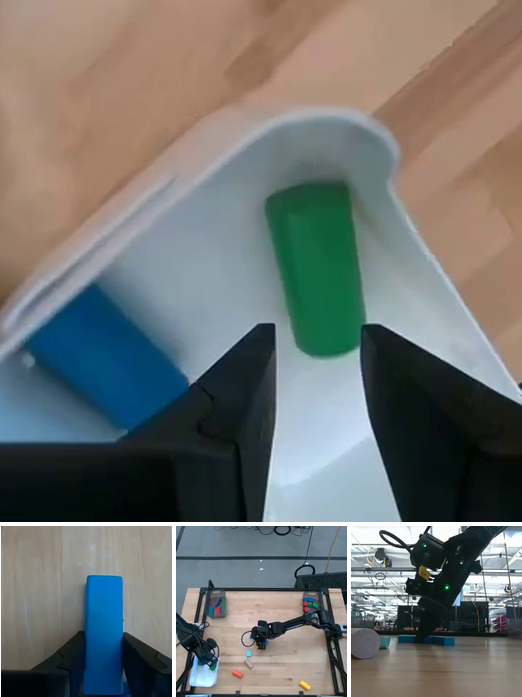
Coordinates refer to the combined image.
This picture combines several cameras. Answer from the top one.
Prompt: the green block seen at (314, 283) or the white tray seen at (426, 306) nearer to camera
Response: the green block

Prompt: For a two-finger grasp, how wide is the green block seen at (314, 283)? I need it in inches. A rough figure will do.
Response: 1 inch

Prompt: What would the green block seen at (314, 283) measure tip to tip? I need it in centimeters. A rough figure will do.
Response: 7 centimeters

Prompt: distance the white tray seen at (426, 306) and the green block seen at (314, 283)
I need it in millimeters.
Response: 80 millimeters

